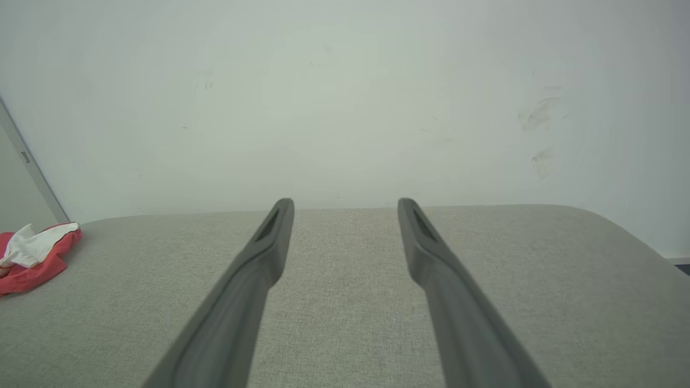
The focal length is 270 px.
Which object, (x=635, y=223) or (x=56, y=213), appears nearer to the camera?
(x=635, y=223)

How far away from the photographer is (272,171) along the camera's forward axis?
0.703 m

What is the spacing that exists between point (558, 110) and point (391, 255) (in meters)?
0.506

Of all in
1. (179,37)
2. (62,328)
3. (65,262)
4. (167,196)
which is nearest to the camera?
(62,328)

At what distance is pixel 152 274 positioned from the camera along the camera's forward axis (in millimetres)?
365

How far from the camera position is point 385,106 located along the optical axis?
59.4 cm

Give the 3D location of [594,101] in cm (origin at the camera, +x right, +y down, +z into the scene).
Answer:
(52.1, -18.6, 52.5)

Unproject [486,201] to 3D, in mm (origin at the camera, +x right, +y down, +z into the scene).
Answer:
(354, 26, 651)

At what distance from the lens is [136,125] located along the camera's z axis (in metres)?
0.709

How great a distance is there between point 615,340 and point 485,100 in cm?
47.6

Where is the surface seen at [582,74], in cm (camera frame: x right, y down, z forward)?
(48.1, -23.4, 51.0)

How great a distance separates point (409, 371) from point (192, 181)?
0.750 meters

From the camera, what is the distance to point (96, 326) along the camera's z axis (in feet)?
0.941

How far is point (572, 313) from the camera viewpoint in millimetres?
245

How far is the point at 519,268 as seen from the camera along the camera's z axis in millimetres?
305

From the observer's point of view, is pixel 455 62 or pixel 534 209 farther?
pixel 455 62

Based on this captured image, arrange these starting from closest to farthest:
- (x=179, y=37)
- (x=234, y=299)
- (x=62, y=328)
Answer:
(x=234, y=299) < (x=62, y=328) < (x=179, y=37)

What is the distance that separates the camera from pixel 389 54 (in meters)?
0.551

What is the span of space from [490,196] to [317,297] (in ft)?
1.752

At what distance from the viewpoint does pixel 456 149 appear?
2.002ft

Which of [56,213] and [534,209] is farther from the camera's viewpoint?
[56,213]

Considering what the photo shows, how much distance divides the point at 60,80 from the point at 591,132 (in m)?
1.340

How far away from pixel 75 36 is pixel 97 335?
776 millimetres
